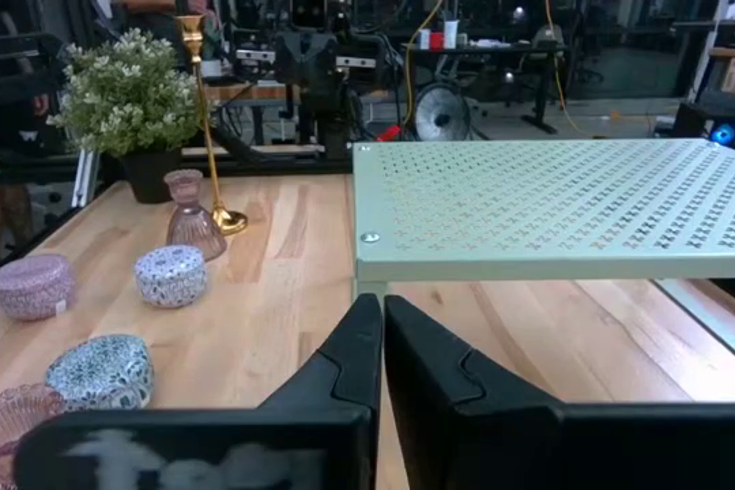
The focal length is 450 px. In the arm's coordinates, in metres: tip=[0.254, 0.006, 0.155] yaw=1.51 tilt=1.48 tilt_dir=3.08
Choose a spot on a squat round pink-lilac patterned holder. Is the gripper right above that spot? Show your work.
Squat round pink-lilac patterned holder: pixel (33, 281)
Spot straight below the gripper: below the image
Error right in the image ≈ -0.288 m
Error up in the image ≈ 0.240 m
Image right, in the arm's axes = (cos(yaw), sin(yaw)) = (cos(1.51), sin(1.51)) = (0.061, 0.998)
Image up, in the arm's axes = (-sin(yaw), cos(yaw)) = (-0.998, 0.061)
Move = error right × image right + error up × image up = -0.288 × (0.061, 0.998) + 0.240 × (-0.998, 0.061) = (-0.257, -0.273) m
Target = tip + move = (0.254, 0.006) + (-0.257, -0.273) = (-0.003, -0.267) m
Distance to move = √((-0.257)² + (-0.273)²) = 0.375 m
Lined up (within 0.02 m)? 0.375 ≥ 0.02, so no
